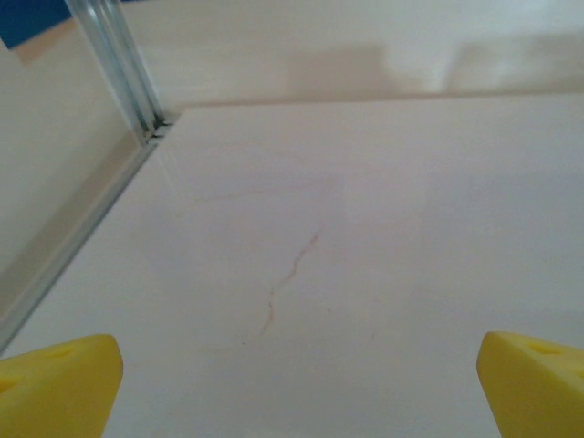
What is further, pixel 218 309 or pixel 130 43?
pixel 130 43

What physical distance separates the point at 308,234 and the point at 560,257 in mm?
177

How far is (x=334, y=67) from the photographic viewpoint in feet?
1.387

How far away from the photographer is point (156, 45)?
44.3cm

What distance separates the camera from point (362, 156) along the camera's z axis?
0.354m

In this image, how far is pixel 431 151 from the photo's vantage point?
34.5 cm

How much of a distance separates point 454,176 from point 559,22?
202 mm

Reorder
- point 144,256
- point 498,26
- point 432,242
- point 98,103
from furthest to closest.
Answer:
point 98,103 > point 498,26 > point 144,256 > point 432,242

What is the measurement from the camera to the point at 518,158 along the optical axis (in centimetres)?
32.0

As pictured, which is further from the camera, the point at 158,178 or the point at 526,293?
the point at 158,178

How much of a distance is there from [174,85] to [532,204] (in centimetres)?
43.2

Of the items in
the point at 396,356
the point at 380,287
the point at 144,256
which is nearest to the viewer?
the point at 396,356

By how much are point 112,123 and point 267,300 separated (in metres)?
0.350

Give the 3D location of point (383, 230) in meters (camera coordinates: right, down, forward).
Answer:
(0.072, 0.009, 0.283)

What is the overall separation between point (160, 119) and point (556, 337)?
505 mm

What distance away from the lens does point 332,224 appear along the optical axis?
11.62 inches

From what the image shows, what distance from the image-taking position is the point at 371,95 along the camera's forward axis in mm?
437

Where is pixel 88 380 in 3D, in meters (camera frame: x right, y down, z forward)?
(-0.047, 0.037, 0.081)

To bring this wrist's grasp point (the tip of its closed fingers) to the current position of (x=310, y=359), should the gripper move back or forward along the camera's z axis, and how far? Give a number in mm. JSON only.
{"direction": "forward", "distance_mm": 124}

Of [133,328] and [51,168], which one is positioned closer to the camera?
[133,328]

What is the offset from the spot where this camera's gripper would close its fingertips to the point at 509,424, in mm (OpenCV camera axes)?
(48, 13, -12)

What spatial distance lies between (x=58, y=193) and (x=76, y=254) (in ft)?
0.342

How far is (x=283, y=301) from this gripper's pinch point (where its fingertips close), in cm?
15.8

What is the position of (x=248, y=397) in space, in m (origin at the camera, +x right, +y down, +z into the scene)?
(-0.025, 0.103, 0.206)

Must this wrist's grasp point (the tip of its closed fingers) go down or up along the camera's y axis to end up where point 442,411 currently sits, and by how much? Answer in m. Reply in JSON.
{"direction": "down", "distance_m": 0.066}

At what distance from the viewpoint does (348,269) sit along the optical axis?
0.261 meters

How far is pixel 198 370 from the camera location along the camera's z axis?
22.2 centimetres
